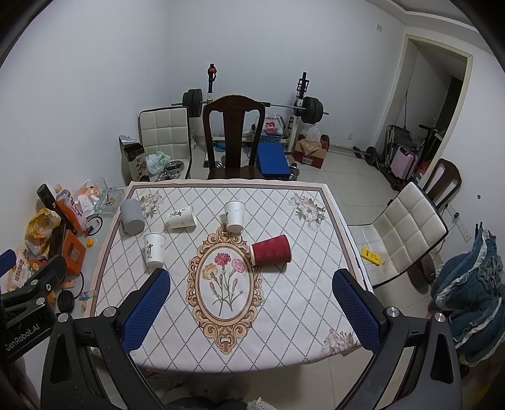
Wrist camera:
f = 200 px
(1) how wide the red ribbed paper cup seen at <274, 251> is? A rough figure will do.
Solution: The estimated width of the red ribbed paper cup seen at <274, 251> is 74 millimeters.
(2) I'd like the real length of the red ribbed paper cup seen at <274, 251>, please. A rough figure will do.
Solution: Tip to tip, the red ribbed paper cup seen at <274, 251> measures about 111 millimeters.
(3) What's the camera depth reading for the red ribbed paper cup seen at <274, 251>? A rough figure will do.
Solution: The camera is separated from the red ribbed paper cup seen at <274, 251> by 532 millimeters.
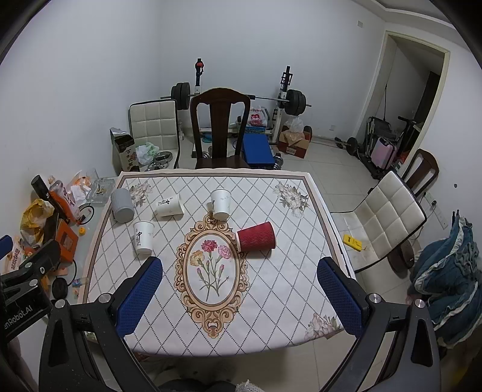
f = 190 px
(4) What's the camera depth reading for the red ribbed paper cup seen at <258, 237>? A rough figure will do.
Solution: The camera is separated from the red ribbed paper cup seen at <258, 237> by 526 millimeters.
